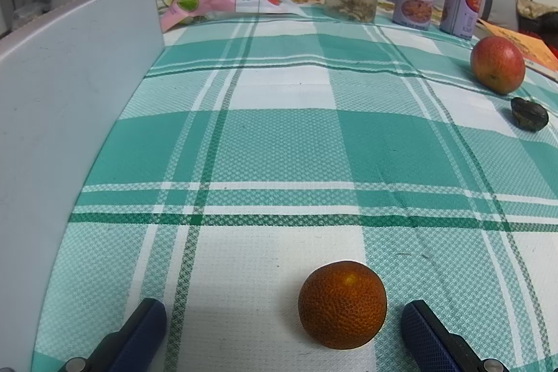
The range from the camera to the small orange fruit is four inches.
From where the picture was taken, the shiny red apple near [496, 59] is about eight inches away.
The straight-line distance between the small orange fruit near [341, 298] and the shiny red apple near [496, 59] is twelve inches.
